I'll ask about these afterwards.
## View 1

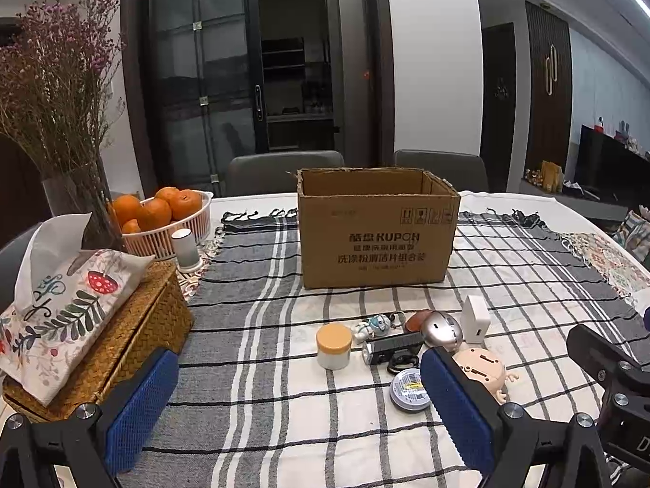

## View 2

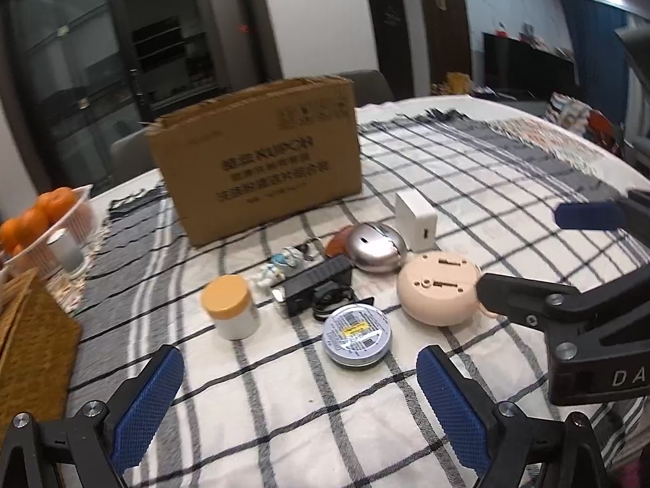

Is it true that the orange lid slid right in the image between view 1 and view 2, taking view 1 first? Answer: No
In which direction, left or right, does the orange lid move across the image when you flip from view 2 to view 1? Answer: Right
